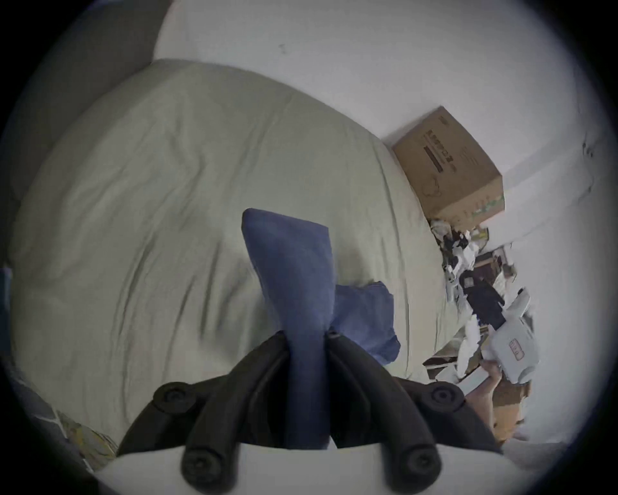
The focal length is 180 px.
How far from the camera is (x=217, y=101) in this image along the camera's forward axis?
0.367 metres

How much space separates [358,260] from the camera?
1.326 ft

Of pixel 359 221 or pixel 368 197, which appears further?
pixel 368 197

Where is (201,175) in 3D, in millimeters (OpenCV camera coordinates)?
(-194, -131, 275)

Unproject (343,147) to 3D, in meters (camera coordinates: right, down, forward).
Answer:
(0.126, -0.375, 0.608)

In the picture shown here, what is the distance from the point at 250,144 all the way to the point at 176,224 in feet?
0.836

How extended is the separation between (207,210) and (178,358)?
0.731 ft

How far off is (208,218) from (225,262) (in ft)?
0.250

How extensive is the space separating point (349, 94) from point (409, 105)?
0.384 m

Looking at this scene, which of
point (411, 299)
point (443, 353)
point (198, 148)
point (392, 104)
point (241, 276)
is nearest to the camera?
point (241, 276)

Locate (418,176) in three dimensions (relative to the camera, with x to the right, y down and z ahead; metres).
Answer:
(0.635, -0.418, 0.891)

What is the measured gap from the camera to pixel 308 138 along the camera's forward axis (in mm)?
504

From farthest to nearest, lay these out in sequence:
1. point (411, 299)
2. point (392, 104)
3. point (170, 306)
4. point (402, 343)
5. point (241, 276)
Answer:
point (392, 104) → point (411, 299) → point (402, 343) → point (241, 276) → point (170, 306)

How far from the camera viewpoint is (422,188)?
2.841ft

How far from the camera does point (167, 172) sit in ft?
0.786

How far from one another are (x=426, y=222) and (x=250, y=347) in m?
0.928

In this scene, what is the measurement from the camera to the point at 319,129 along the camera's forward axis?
57.3cm

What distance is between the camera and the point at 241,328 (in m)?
0.228

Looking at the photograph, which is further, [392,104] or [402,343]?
[392,104]

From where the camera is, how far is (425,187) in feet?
2.799

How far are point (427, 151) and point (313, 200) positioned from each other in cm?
93.6

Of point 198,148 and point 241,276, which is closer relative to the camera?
point 241,276

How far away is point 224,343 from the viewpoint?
20.8 cm
